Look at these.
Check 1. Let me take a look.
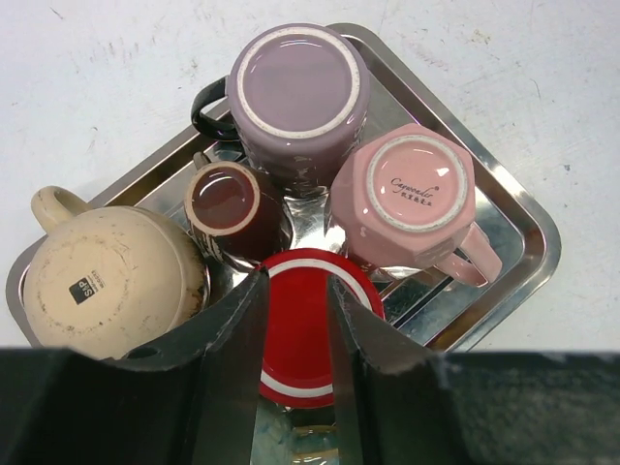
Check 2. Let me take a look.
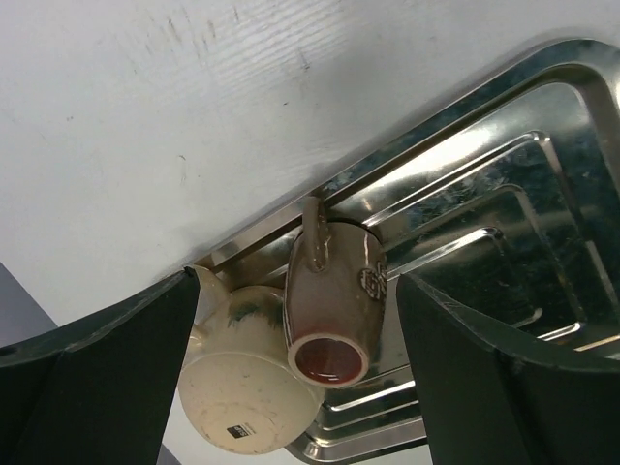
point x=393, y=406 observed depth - 337 mm
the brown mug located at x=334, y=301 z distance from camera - 195 mm
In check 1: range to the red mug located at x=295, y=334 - 191 mm
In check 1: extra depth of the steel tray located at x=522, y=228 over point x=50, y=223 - 54 mm
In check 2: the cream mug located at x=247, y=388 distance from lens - 217 mm
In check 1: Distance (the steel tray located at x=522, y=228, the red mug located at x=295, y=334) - 195 mm
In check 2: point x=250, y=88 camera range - 215 mm
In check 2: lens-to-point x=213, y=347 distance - 227 mm
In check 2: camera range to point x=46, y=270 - 307 mm
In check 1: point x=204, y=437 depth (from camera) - 67 mm
